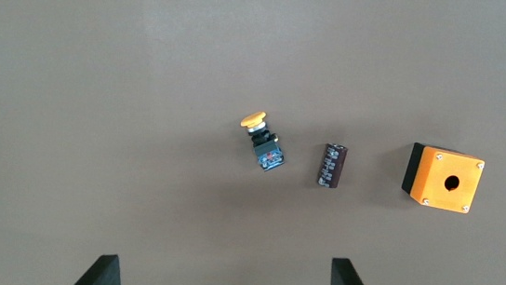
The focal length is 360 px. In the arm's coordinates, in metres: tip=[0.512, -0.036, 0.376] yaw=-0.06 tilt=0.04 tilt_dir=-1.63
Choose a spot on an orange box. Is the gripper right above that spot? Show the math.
Orange box: at (446, 179)
Spot straight below the gripper: (242, 135)
Offset right in the picture ~ 0.285 m
Offset up in the picture ~ -0.057 m
Picture right, in the arm's axes = (cos(yaw), sin(yaw)) = (cos(-0.06), sin(-0.06)) = (0.998, -0.060)
Picture up, in the arm's axes = (-sin(yaw), cos(yaw)) = (0.060, 0.998)
Move = offset right * picture right + offset up * picture up = 0.285 * (0.998, -0.060) + (-0.057) * (0.060, 0.998) = (0.281, -0.074) m
New position = tip + move = (0.512, -0.036) + (0.281, -0.074) = (0.793, -0.110) m
Distance to move = sqrt(0.281**2 + (-0.074)**2) = 0.291 m
Lined up (within 0.02 m)? 0.291 >= 0.02, so no
